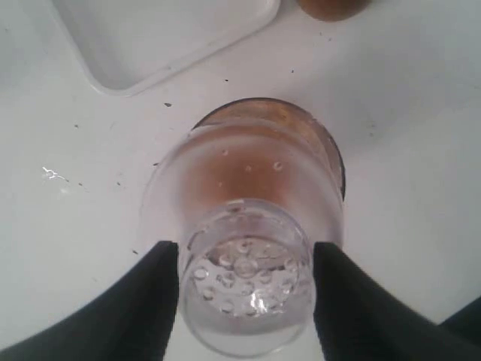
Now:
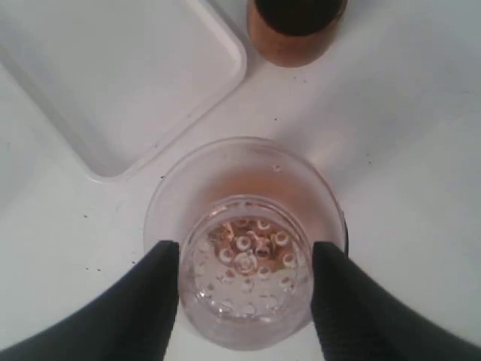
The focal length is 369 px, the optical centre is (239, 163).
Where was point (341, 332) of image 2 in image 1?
on the gripper
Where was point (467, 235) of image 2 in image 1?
[442, 218]
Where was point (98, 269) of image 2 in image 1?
[80, 183]
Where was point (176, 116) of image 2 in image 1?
[194, 43]
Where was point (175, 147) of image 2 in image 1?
[186, 75]
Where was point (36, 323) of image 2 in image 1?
[0, 225]
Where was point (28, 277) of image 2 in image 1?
[0, 176]
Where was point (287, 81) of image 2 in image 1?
[313, 35]
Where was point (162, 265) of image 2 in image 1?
on the gripper
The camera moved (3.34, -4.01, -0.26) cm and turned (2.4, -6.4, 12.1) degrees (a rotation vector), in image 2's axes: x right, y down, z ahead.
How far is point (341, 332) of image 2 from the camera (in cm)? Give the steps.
Same point in image 1: it moves with the camera, so can't triangulate
Estimated depth ≈ 9.0 cm
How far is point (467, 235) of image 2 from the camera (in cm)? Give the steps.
Same point in image 1: (442, 218)
Lens distortion: small
With the camera's turn undone = (442, 218) rotated by (-2.4, 6.4, -12.1) degrees = (510, 187)
Shift in y = 187 − 235 = -48 px
Pixels from centre = 187 − 163 = 24 px
Depth = (focal length × move down − pixels from centre × move ahead) ÷ shift = (369 × (-4.01) − 24 × (-0.26)) ÷ (-48) = (-1479.69 − (-6.24)) ÷ (-48) = -1473.45 ÷ (-48) = 30.7 cm
